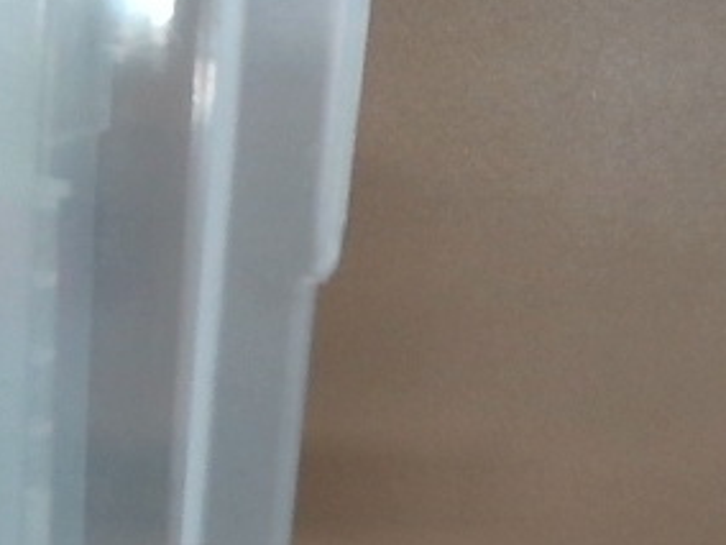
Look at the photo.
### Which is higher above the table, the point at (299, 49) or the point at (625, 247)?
the point at (299, 49)

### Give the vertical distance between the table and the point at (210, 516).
12.5 centimetres

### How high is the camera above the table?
30.1 centimetres

